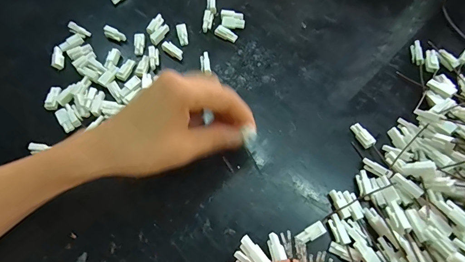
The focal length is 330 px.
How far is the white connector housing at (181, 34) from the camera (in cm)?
36.7
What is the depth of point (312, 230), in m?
0.269
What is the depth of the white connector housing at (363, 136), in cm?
30.8
